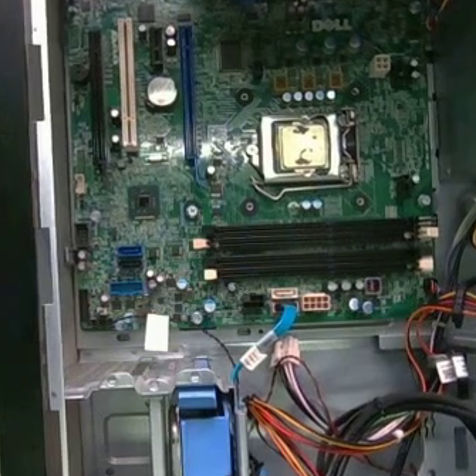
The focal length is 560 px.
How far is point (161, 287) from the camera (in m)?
0.385
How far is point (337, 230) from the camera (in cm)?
37.8
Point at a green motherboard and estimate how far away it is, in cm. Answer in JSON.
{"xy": [253, 152], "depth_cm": 38.3}
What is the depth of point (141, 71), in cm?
38.4
